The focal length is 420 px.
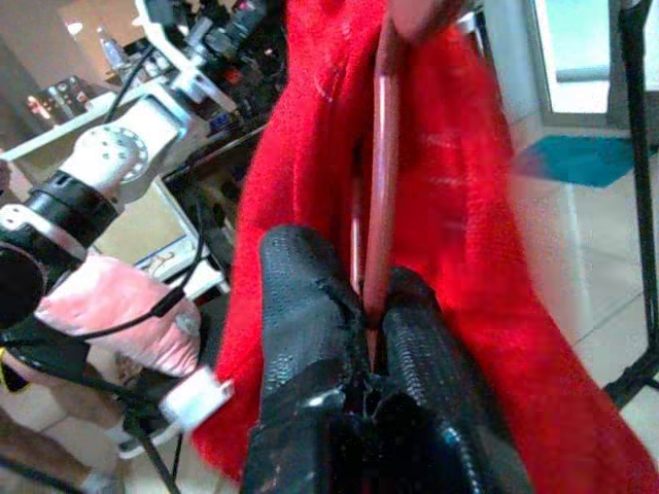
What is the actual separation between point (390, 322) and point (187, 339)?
991 millimetres

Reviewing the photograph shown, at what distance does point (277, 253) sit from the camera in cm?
8.5

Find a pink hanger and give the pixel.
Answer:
[382,154]

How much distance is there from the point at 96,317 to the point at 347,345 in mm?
1032

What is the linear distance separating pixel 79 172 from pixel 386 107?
32.9cm

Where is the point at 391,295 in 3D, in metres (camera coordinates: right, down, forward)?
(0.012, 0.010, 0.076)

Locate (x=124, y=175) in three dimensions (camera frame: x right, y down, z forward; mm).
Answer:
(-168, -55, 343)

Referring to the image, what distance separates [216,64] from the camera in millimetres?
338

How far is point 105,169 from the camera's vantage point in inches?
13.20

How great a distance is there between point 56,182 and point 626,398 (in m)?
1.033

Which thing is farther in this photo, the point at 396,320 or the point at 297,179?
the point at 297,179

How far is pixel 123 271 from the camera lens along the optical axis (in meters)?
0.973

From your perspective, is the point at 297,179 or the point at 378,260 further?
the point at 297,179

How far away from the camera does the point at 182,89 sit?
1.140 ft

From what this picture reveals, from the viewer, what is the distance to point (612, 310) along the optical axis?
958 mm

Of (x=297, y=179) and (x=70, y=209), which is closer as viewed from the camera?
(x=297, y=179)

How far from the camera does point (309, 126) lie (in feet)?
0.351

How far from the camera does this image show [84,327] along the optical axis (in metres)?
0.932
